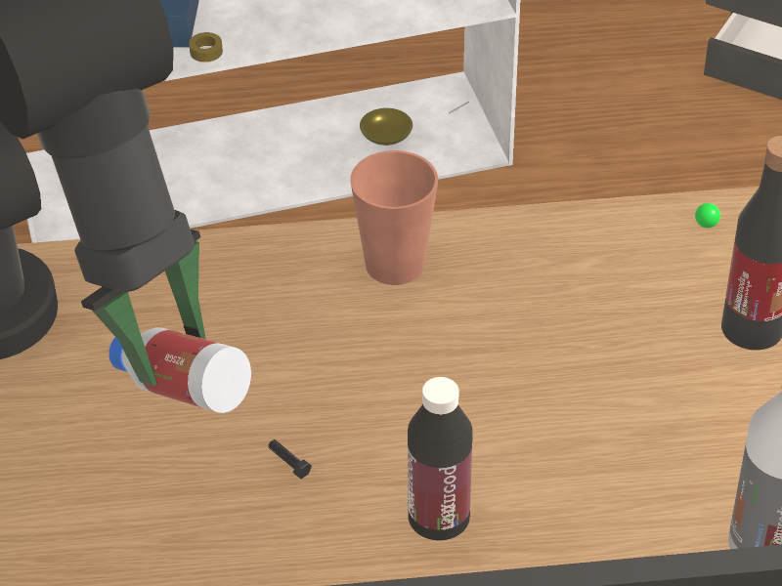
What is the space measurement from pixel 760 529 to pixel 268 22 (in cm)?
167.5

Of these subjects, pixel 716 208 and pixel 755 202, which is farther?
pixel 716 208

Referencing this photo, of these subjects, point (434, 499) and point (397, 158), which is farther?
point (397, 158)

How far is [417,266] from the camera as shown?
1.915 m

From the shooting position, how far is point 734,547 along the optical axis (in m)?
1.677

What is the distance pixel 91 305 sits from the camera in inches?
53.97

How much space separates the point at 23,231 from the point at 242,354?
188.6 centimetres

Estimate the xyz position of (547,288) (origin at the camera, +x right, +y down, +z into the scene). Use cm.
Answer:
(15.5, -0.4, 191.8)

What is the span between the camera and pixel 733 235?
6.462 ft

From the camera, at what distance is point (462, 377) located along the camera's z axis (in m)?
1.835

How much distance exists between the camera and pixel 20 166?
5.751 feet

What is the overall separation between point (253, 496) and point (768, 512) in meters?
0.454

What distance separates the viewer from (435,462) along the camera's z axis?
1623 mm

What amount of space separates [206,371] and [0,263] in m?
0.488

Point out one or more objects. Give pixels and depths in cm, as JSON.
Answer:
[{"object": "bottle", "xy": [439, 463], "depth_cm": 162.4}]

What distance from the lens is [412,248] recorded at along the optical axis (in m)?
1.886

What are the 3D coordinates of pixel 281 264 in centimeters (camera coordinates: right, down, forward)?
(-11.1, -2.9, 194.6)

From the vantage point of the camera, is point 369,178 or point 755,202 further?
point 369,178
